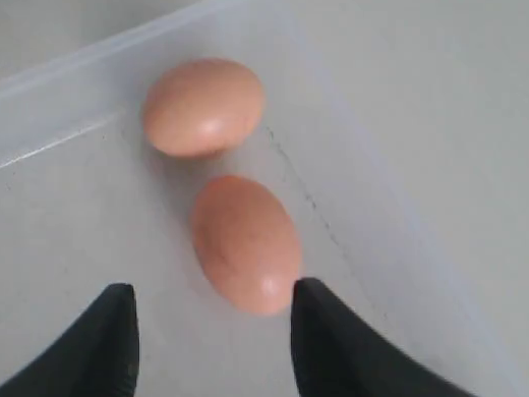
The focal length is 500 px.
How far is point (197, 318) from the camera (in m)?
0.232
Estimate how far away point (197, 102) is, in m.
0.214
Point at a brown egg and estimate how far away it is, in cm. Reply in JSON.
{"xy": [245, 239], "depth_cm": 20.0}
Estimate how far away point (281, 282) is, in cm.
19.9
